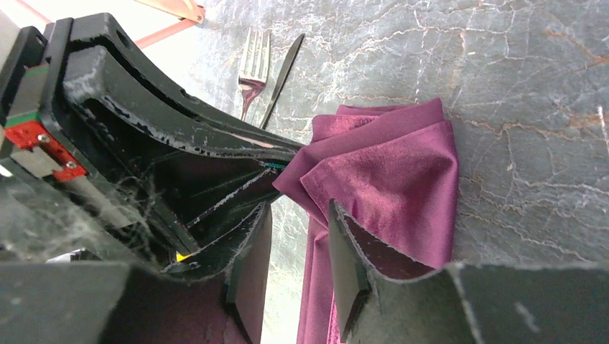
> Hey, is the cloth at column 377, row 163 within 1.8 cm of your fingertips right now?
No
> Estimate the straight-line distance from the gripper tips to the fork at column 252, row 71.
Measured at the fingertips, my distance to the fork at column 252, row 71 is 8.6 in.
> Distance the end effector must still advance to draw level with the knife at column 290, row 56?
The approach-axis offset between the TCP and the knife at column 290, row 56 is 6.2 in.
